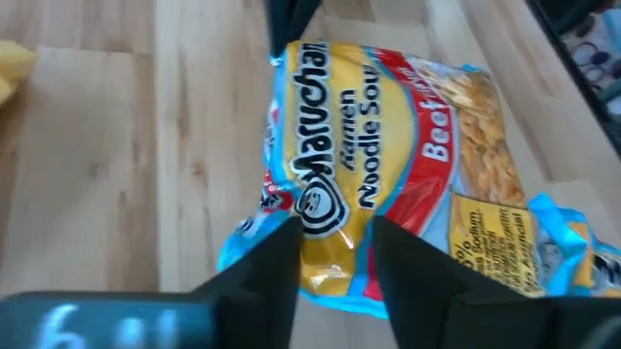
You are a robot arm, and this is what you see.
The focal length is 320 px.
Question: Is point (541, 181) further away from the camera than point (349, 105)? True or false?
Answer: true

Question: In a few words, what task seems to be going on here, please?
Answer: Picking up or placing a packaged item.

Question: What distance is the packet located at (389, 166) from the camera at? Tell me briefly.
Answer: Roughly 0.106 metres from the viewpoint.

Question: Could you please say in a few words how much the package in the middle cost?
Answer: Can't tell from the photo.

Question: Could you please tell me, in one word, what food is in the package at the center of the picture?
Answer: Ramen

